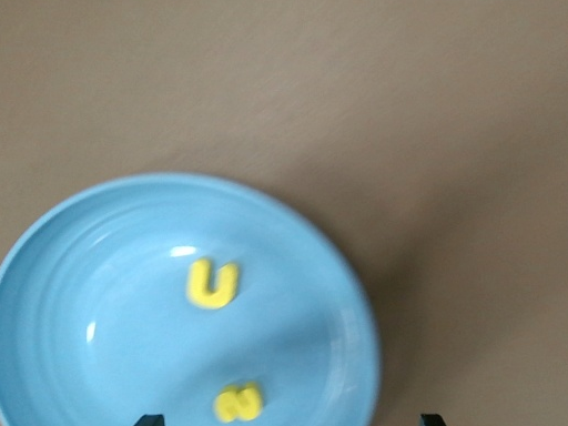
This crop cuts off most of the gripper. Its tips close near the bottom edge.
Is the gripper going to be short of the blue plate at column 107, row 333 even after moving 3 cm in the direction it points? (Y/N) Y
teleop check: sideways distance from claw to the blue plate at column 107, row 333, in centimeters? My estimate is 10 cm left.
